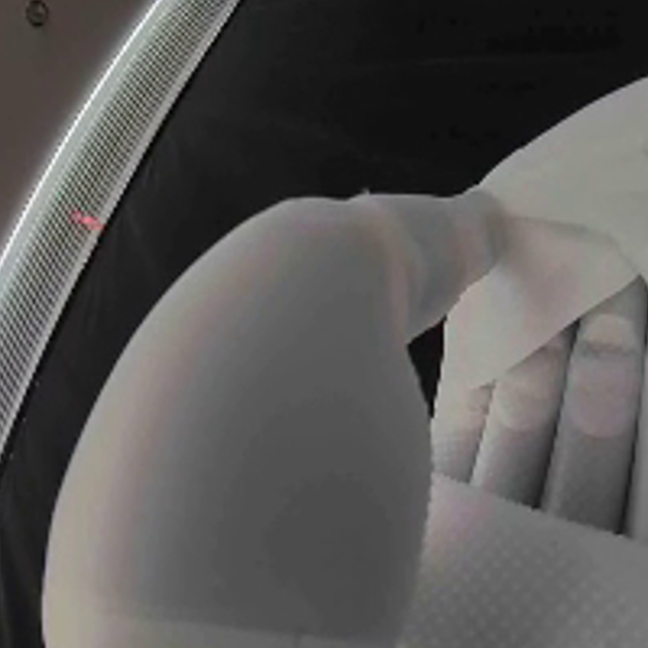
the surface at (x=82, y=153) observed depth:
111.3 cm
distance camera to the surface at (x=115, y=147):
116.8 cm
dist the surface at (x=59, y=27) to the surface at (x=82, y=153):
28.9 cm
measured depth of the surface at (x=163, y=46):
119.0 cm
the surface at (x=59, y=27) camera depth:
97.8 cm
